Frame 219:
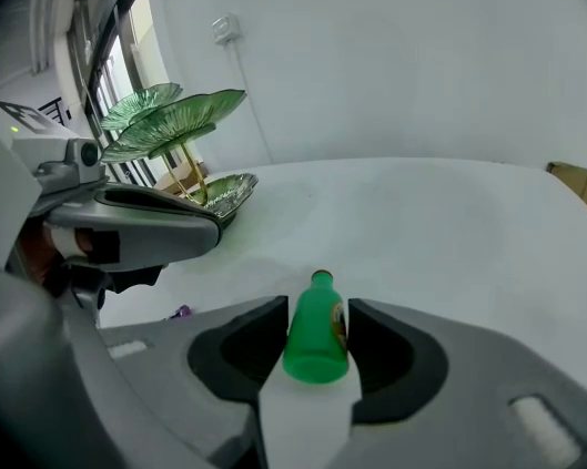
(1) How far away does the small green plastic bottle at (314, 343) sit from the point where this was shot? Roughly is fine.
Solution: About 8 centimeters.
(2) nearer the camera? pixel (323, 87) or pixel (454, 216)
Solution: Pixel (454, 216).
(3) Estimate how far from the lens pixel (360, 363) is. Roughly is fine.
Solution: About 8 centimeters.
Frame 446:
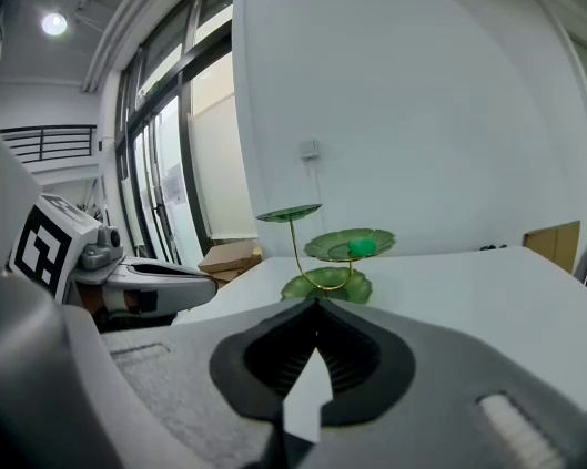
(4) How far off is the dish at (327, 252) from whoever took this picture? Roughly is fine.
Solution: About 38 centimeters.
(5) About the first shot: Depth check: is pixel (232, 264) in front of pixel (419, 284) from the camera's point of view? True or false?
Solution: False.
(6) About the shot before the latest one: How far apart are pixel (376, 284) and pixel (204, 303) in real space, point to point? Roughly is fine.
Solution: About 19 centimeters.
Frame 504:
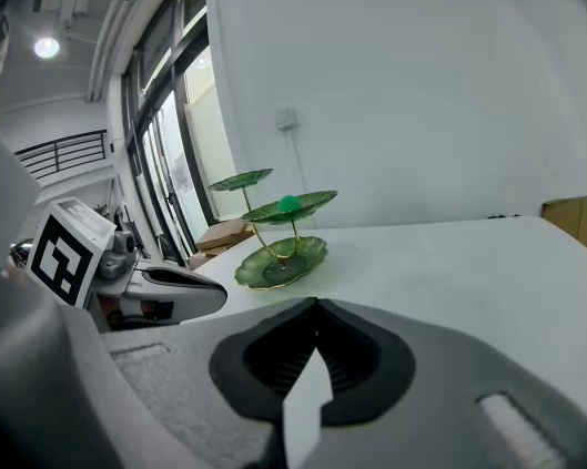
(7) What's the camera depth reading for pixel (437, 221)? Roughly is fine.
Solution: About 51 centimeters.
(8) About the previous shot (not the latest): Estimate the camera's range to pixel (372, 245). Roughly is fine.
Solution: About 28 centimeters.
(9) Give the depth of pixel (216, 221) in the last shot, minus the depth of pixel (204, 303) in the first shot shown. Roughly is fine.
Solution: 159 centimeters.
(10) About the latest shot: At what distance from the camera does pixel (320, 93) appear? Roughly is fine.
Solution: About 53 centimeters.
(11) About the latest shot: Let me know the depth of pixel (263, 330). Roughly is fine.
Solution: About 7 centimeters.
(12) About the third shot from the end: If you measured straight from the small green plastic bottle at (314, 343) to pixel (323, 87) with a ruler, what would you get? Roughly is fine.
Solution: About 56 centimeters.
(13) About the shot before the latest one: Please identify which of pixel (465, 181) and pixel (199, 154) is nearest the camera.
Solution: Pixel (465, 181).
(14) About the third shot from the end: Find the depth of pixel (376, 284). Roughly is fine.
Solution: About 14 centimeters.
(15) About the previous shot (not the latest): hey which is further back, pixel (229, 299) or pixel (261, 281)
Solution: Pixel (261, 281).
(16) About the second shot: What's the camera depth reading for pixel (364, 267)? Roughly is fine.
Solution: About 58 centimeters.
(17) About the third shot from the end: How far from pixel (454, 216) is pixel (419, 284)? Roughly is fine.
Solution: About 12 centimeters.
